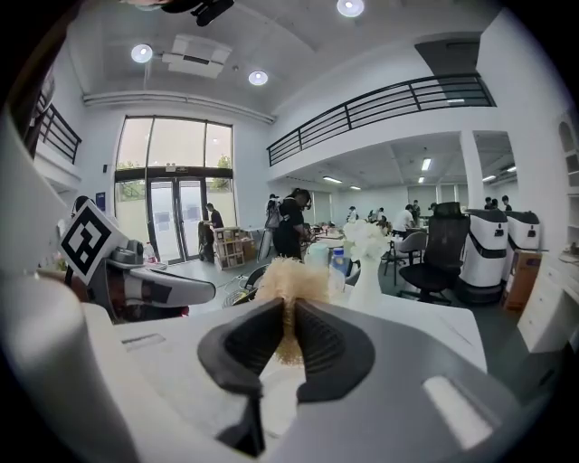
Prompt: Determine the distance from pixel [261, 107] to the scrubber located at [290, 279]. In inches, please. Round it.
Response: 244 inches

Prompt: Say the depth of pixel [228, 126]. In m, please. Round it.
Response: 3.83 meters

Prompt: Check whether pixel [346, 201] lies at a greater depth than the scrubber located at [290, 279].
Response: yes

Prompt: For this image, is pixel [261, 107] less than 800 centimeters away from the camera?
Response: yes

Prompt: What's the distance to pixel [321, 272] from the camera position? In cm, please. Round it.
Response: 12 centimeters

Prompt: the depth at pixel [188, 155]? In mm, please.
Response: 3184 millimeters

